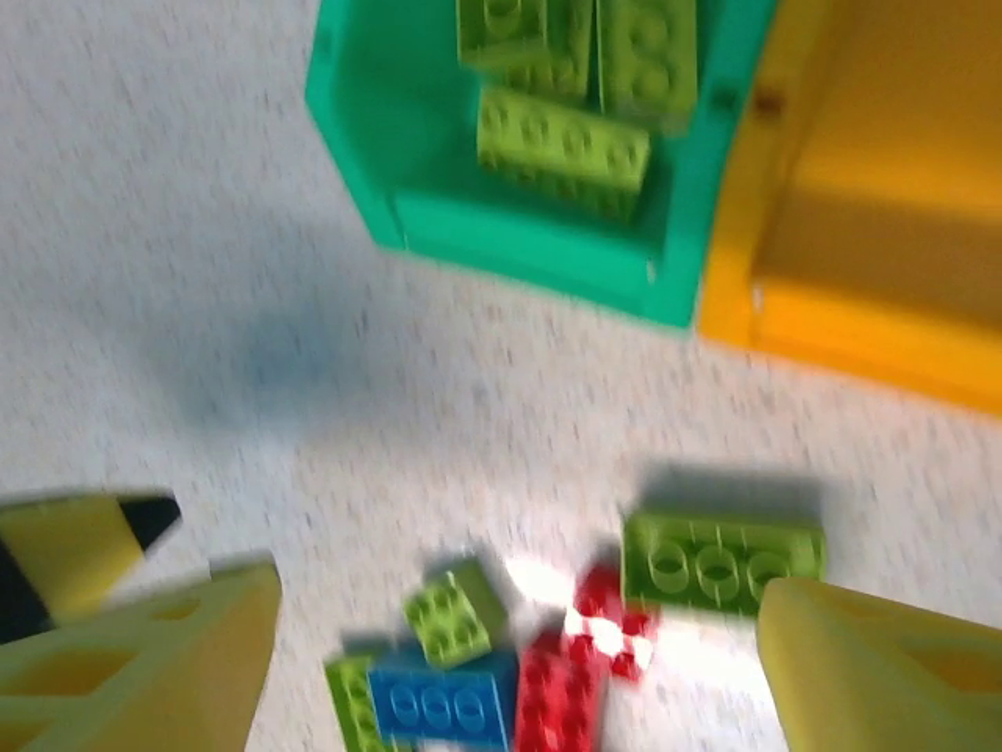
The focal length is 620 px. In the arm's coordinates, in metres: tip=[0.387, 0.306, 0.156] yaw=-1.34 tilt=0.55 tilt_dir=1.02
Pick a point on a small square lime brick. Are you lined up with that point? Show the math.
Small square lime brick: at (456, 616)
Spot straight below the gripper: (667, 444)
Offset right in the picture ≈ -0.081 m
Offset up in the picture ≈ -0.072 m
Picture right, in the arm's axes = (cos(yaw), sin(yaw)) = (cos(-1.34), sin(-1.34)) = (0.229, -0.973)
Picture up, in the arm's axes = (-sin(yaw), cos(yaw)) = (0.973, 0.229)
Move = offset right * picture right + offset up * picture up = -0.081 * (0.229, -0.973) + (-0.072) * (0.973, 0.229) = (-0.089, 0.062) m
Target = tip + move = (0.387, 0.306) + (-0.089, 0.062) = (0.298, 0.368) m
Length of the move = sqrt((-0.089)^2 + 0.062^2) = 0.108 m
Lined up (within 0.02 m)? 0.108 >= 0.02, so no
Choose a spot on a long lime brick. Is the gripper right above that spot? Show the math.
Long lime brick: at (724, 561)
Spot straight below the gripper: (667, 444)
Offset right in the picture ≈ 0.022 m
Offset up in the picture ≈ -0.035 m
Picture right, in the arm's axes = (cos(yaw), sin(yaw)) = (cos(-1.34), sin(-1.34)) = (0.229, -0.973)
Picture up, in the arm's axes = (-sin(yaw), cos(yaw)) = (0.973, 0.229)
Move = offset right * picture right + offset up * picture up = 0.022 * (0.229, -0.973) + (-0.035) * (0.973, 0.229) = (-0.029, -0.029) m
Target = tip + move = (0.387, 0.306) + (-0.029, -0.029) = (0.358, 0.277) m
Length of the move = sqrt((-0.029)^2 + (-0.029)^2) = 0.041 m
Lined up (within 0.02 m)? 0.041 >= 0.02, so no
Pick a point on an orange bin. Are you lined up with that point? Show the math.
Orange bin: at (877, 235)
Spot straight below the gripper: (667, 444)
Offset right in the picture ≈ 0.064 m
Offset up in the picture ≈ 0.070 m
Picture right, in the arm's axes = (cos(yaw), sin(yaw)) = (cos(-1.34), sin(-1.34)) = (0.229, -0.973)
Picture up, in the arm's axes = (-sin(yaw), cos(yaw)) = (0.973, 0.229)
Move = offset right * picture right + offset up * picture up = 0.064 * (0.229, -0.973) + 0.070 * (0.973, 0.229) = (0.083, -0.046) m
Target = tip + move = (0.387, 0.306) + (0.083, -0.046) = (0.470, 0.260) m
Length of the move = sqrt(0.083^2 + (-0.046)^2) = 0.095 m
Lined up (within 0.02 m)? 0.095 >= 0.02, so no
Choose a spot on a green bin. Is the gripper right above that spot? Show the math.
Green bin: at (517, 235)
Spot straight below the gripper: (667, 444)
Offset right in the picture ≈ -0.040 m
Offset up in the picture ≈ 0.072 m
Picture right, in the arm's axes = (cos(yaw), sin(yaw)) = (cos(-1.34), sin(-1.34)) = (0.229, -0.973)
Picture up, in the arm's axes = (-sin(yaw), cos(yaw)) = (0.973, 0.229)
Move = offset right * picture right + offset up * picture up = -0.040 * (0.229, -0.973) + 0.072 * (0.973, 0.229) = (0.061, 0.055) m
Target = tip + move = (0.387, 0.306) + (0.061, 0.055) = (0.448, 0.361) m
Length of the move = sqrt(0.061^2 + 0.055^2) = 0.082 m
Lined up (within 0.02 m)? 0.082 >= 0.02, so no
